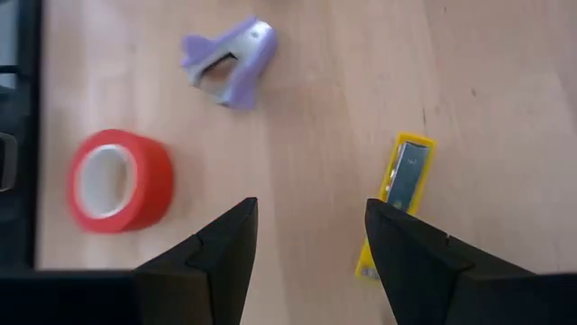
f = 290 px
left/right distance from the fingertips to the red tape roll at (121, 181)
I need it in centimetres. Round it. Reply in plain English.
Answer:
The lateral shift required before the jaws line up with the red tape roll at (121, 181) is 11 cm to the left.
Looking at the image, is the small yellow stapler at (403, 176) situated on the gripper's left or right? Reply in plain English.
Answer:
The small yellow stapler at (403, 176) lies to the gripper's right.
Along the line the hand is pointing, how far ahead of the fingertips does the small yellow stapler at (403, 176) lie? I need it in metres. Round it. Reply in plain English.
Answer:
In the gripper's forward direction, the gap from the tips to the small yellow stapler at (403, 176) measures 0.04 m.
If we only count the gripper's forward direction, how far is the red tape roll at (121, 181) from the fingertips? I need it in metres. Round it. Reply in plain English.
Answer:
The axial distance from the jaws to the red tape roll at (121, 181) is 0.06 m.
